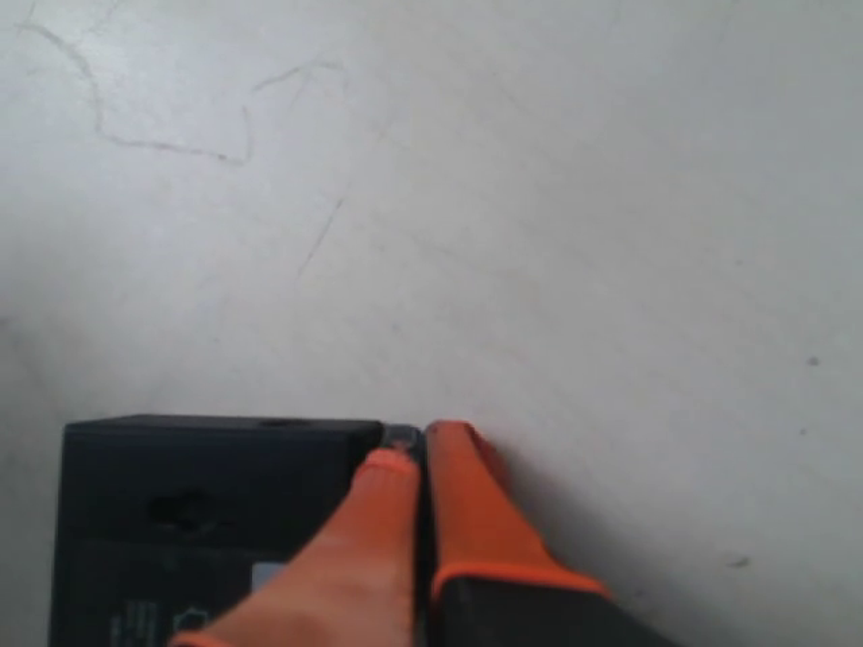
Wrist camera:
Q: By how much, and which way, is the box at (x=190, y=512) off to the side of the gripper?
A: 37 millimetres to the left, more or less.
